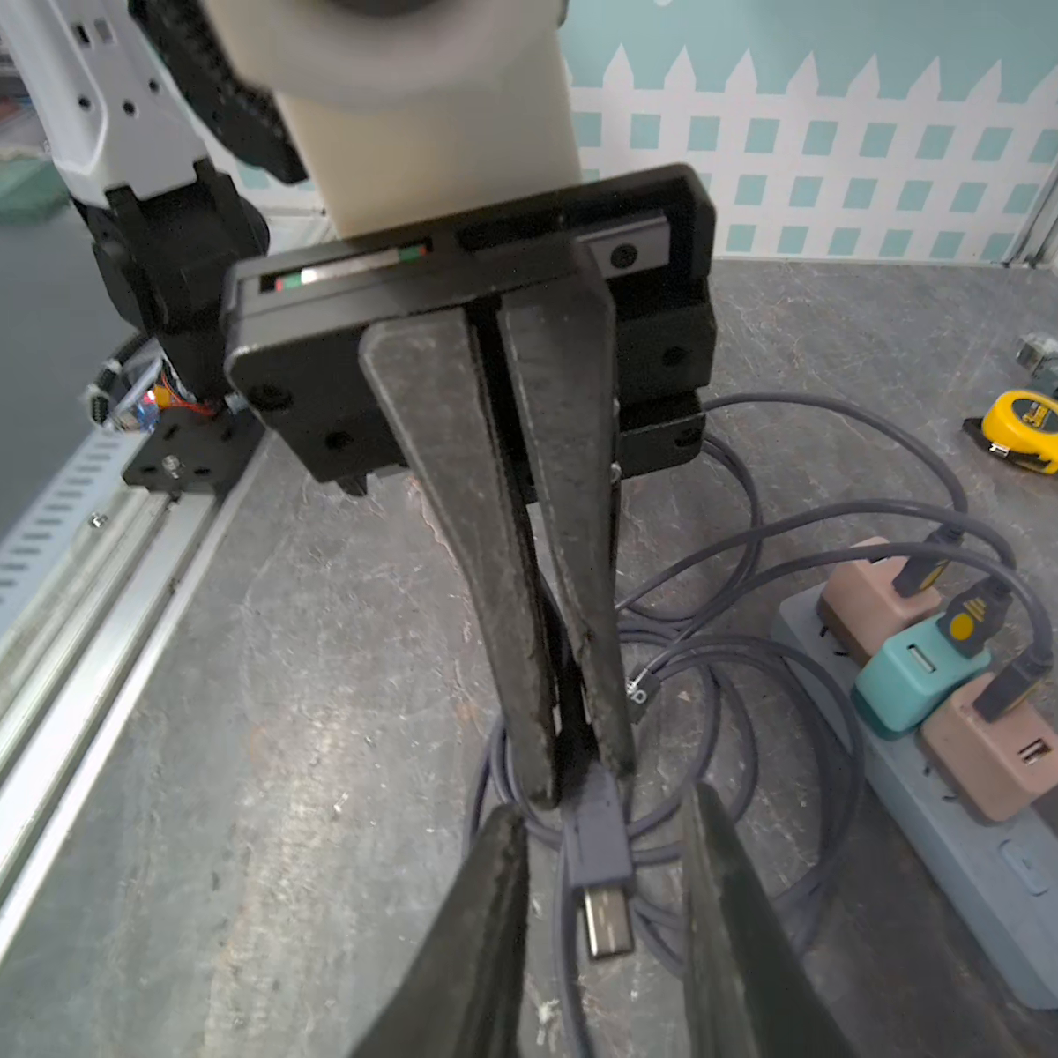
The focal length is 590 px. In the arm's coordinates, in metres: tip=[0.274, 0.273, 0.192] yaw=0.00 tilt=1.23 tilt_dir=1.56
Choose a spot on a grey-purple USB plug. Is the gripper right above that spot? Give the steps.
Grey-purple USB plug: at (597, 860)
Where the gripper would land: (597, 850)
Gap right in the picture ≈ 0.000 m
Gap up in the picture ≈ -0.003 m
Picture right, in the arm's axes = (cos(yaw), sin(yaw)) = (cos(0.00), sin(0.00)) = (1.000, 0.000)
Picture up, in the arm's axes = (-sin(yaw), cos(yaw)) = (0.000, 1.000)
Move = gap right * picture right + gap up * picture up = 0.000 * (1.000, 0.000) + (-0.003) * (0.000, 1.000) = (0.000, -0.003) m
New position = tip + move = (0.274, 0.273) + (0.000, -0.003) = (0.274, 0.270) m
Length of the move = sqrt(0.000^2 + (-0.003)^2) = 0.003 m
Lined up (within 0.02 m)? 0.003 < 0.02, so yes
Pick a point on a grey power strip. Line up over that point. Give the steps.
Grey power strip: at (977, 879)
Where the gripper would land: (597, 850)
Gap right in the picture ≈ 0.157 m
Gap up in the picture ≈ 0.037 m (measured in the arm's xy plane; from this camera angle, the point appears below the landing spot)
Picture right, in the arm's axes = (cos(yaw), sin(yaw)) = (cos(0.00), sin(0.00)) = (1.000, 0.000)
Picture up, in the arm's axes = (-sin(yaw), cos(yaw)) = (0.000, 1.000)
Move = gap right * picture right + gap up * picture up = 0.157 * (1.000, 0.000) + 0.037 * (0.000, 1.000) = (0.157, 0.037) m
New position = tip + move = (0.274, 0.273) + (0.157, 0.037) = (0.431, 0.310) m
Length of the move = sqrt(0.157^2 + 0.037^2) = 0.161 m
Already lined up (within 0.02 m)? 0.161 >= 0.02, so no
